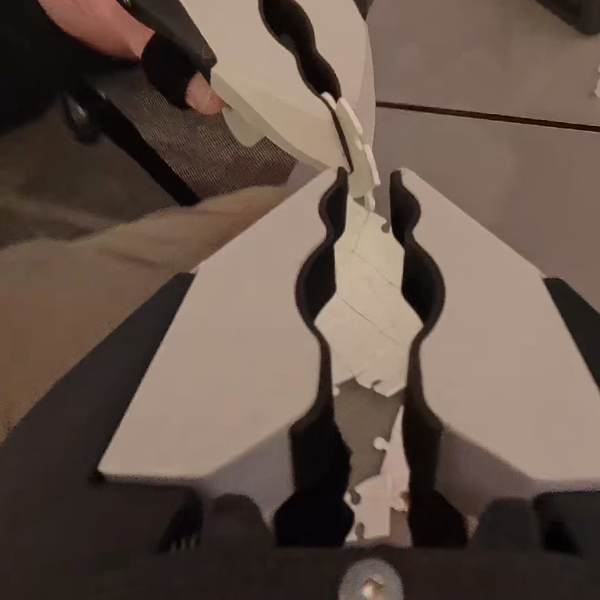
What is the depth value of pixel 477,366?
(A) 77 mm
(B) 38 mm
A
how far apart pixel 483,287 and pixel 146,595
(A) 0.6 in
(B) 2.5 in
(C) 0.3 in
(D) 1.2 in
B
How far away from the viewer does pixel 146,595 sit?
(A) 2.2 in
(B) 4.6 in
A
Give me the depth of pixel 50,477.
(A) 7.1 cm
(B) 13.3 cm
A
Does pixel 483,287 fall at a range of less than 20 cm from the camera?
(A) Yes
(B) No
A
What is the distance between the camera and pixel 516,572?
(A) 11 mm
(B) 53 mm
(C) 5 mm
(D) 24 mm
B
